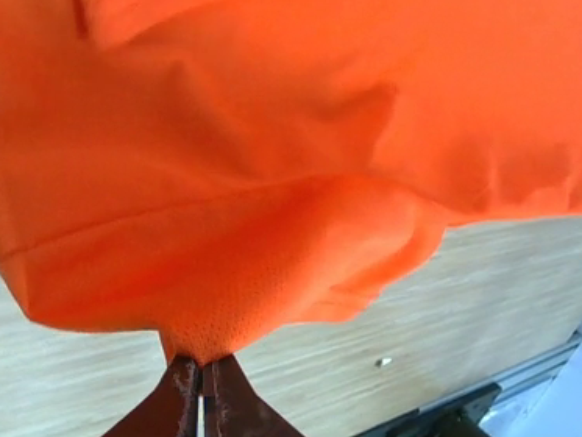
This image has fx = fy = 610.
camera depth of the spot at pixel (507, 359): 71 cm.
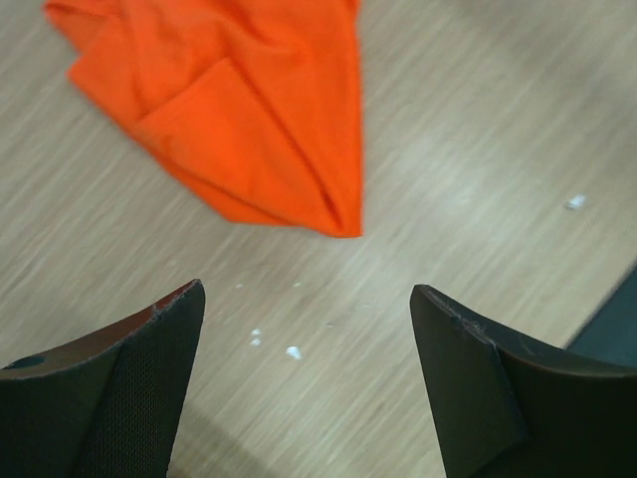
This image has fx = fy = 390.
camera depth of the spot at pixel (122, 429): 8 cm.
